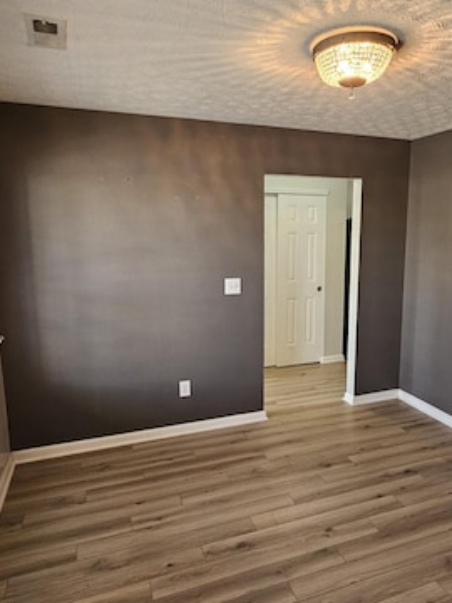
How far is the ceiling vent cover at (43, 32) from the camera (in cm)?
172.6
